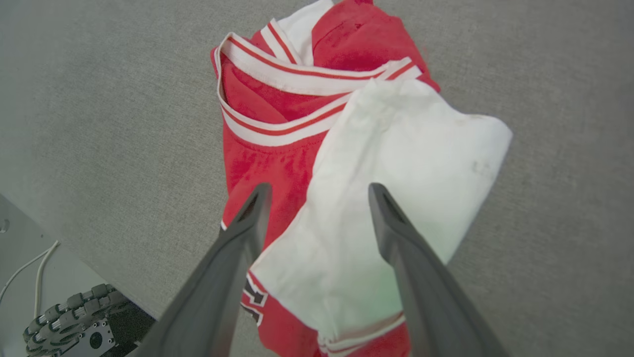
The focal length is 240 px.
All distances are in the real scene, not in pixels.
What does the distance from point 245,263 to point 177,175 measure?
0.511ft

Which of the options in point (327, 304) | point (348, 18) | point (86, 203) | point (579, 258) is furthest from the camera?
point (86, 203)

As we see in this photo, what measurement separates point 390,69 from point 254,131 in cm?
10.0

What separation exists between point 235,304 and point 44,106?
35.1 cm

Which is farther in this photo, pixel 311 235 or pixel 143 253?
pixel 143 253

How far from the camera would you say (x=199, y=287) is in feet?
0.209

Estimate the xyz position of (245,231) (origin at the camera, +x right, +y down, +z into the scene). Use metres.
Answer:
(-0.023, 0.019, 0.082)

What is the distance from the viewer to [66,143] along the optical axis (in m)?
0.234

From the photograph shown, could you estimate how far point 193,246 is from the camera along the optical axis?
7.36 inches

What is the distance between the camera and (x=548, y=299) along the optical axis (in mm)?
137

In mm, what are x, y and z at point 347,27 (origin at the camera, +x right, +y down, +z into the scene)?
(25, -113, 182)

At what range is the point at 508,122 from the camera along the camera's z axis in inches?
6.58

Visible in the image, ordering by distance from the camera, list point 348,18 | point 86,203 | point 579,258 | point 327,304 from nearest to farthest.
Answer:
point 327,304, point 579,258, point 348,18, point 86,203

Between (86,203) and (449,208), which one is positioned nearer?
(449,208)

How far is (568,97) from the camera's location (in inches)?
6.60

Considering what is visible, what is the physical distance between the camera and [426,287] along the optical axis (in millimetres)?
64

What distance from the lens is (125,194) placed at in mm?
208

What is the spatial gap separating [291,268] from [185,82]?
201 millimetres

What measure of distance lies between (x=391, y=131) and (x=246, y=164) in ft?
0.316

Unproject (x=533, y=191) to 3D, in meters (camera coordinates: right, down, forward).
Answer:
(0.143, 0.011, 0.153)

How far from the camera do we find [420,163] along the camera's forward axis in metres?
0.120

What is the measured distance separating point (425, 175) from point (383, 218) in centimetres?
4.7

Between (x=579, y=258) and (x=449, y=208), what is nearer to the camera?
(x=449, y=208)
